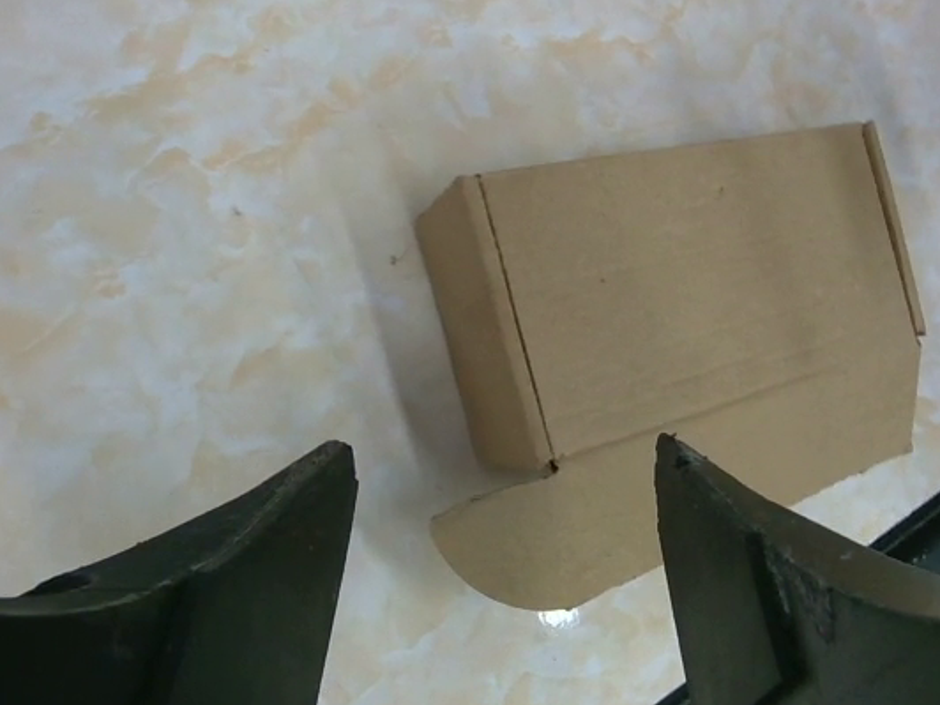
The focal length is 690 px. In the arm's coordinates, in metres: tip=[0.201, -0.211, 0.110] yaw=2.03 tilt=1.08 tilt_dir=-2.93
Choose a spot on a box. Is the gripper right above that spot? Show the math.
Box: at (684, 315)
Where the gripper would land: (386, 464)
Error right in the picture ≈ 0.086 m
Error up in the picture ≈ 0.049 m
Picture right, in the arm's axes = (cos(yaw), sin(yaw)) = (cos(2.03), sin(2.03)) = (-0.443, 0.896)
Picture up, in the arm's axes = (-sin(yaw), cos(yaw)) = (-0.896, -0.443)
Move = error right × picture right + error up × picture up = 0.086 × (-0.443, 0.896) + 0.049 × (-0.896, -0.443) = (-0.082, 0.055) m
Goal = tip + move = (0.201, -0.211) + (-0.082, 0.055) = (0.119, -0.156) m
Length of the move = √((-0.082)² + 0.055²) = 0.099 m
Lined up (within 0.02 m)? 0.099 ≥ 0.02, so no
